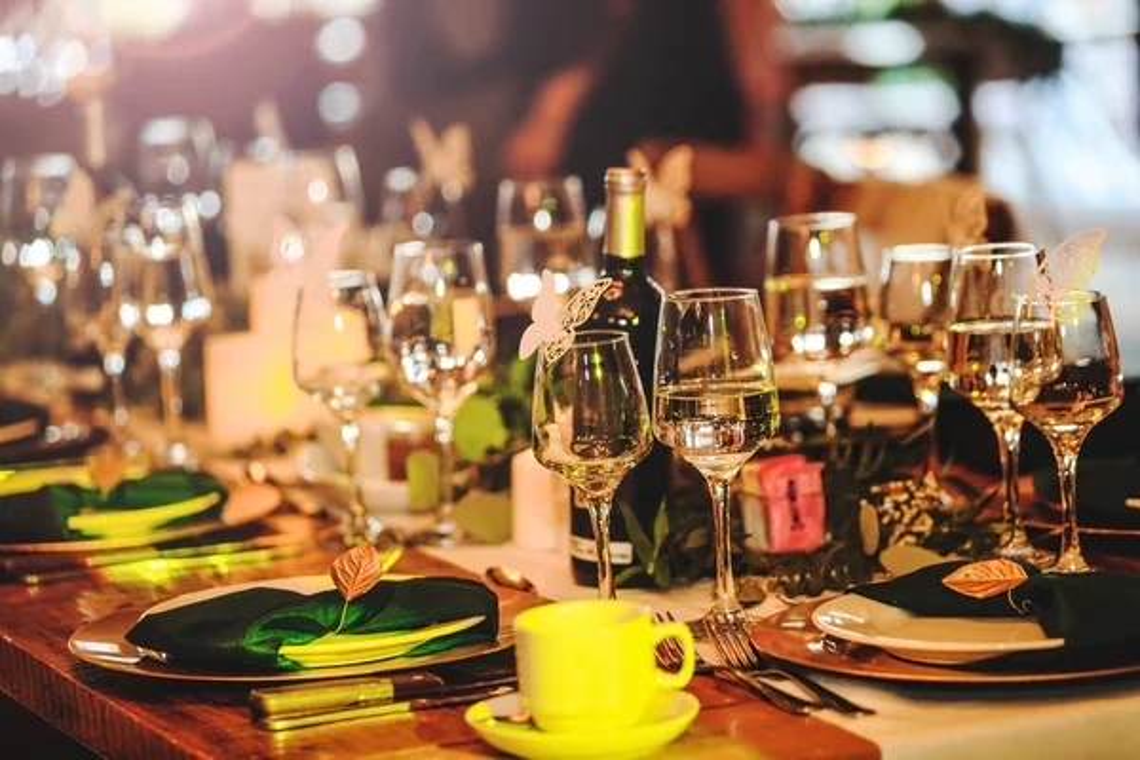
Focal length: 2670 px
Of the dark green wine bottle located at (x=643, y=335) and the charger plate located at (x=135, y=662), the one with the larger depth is the dark green wine bottle.
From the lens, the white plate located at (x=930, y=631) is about 170 cm away.
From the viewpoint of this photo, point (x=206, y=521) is 225 cm away.
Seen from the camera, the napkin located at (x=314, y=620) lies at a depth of 175 cm.
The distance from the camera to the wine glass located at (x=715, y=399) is 178 cm.
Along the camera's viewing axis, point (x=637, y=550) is 197 cm out.
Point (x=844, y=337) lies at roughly 219 cm from the camera.
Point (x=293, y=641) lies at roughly 173 cm from the camera.
